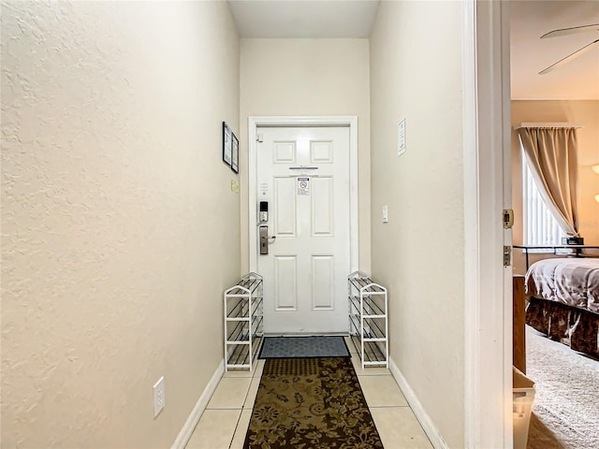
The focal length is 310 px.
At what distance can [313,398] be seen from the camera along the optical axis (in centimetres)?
184

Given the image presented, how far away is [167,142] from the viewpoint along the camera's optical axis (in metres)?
1.33

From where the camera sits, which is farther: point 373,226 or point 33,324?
point 373,226

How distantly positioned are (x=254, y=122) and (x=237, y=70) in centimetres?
45

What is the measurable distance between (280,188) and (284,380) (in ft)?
5.39

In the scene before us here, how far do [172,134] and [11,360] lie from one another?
3.36ft

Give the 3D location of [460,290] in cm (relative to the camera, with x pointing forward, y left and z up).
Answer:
(121, -62, -25)

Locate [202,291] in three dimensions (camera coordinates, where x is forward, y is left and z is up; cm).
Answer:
(177, 55, -38)

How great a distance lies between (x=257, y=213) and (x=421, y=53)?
72.6 inches

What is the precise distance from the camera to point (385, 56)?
2357mm

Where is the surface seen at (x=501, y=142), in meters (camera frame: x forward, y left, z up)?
(1.09, -0.70, 0.28)

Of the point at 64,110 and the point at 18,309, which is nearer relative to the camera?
the point at 18,309

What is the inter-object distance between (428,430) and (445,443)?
18 centimetres

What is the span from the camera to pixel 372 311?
2.53m

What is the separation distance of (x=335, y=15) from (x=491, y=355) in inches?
105

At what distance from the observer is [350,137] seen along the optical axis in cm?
294

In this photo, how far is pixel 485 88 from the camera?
109 cm

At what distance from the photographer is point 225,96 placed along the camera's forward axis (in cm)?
235

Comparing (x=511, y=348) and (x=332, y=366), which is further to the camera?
(x=332, y=366)

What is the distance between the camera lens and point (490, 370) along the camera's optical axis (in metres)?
1.09

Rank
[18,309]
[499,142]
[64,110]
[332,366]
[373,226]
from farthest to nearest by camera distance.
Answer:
[373,226] → [332,366] → [499,142] → [64,110] → [18,309]

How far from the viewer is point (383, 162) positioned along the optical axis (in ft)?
8.01

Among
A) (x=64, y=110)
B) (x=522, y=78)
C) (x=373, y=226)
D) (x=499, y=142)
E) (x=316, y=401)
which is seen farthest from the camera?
(x=522, y=78)
